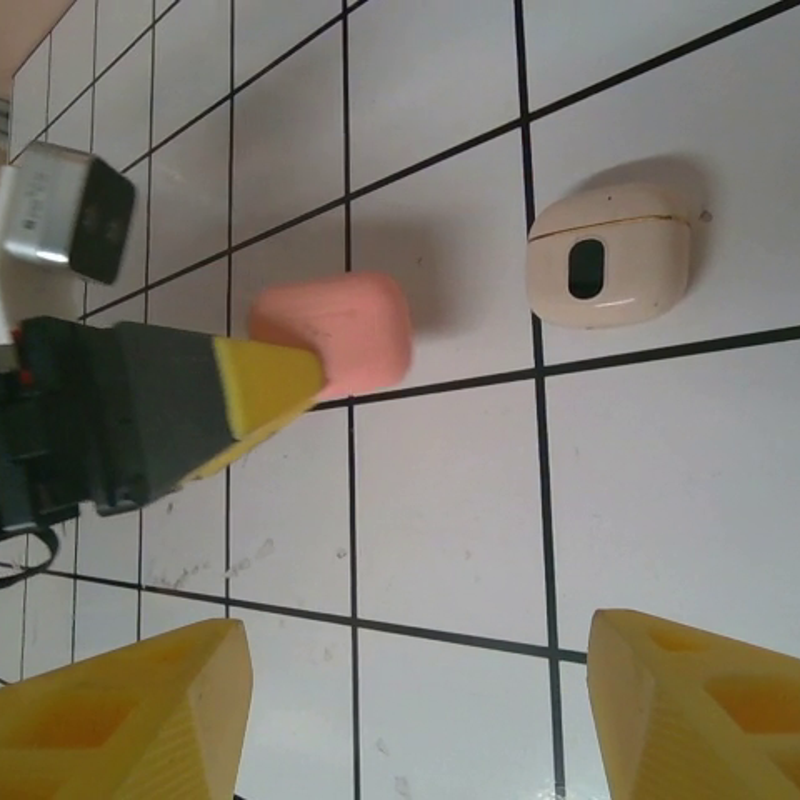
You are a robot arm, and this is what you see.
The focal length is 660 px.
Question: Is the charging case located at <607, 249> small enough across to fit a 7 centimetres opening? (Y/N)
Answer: Y

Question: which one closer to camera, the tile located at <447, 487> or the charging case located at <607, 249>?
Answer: charging case

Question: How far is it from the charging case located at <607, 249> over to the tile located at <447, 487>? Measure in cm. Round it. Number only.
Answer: 11

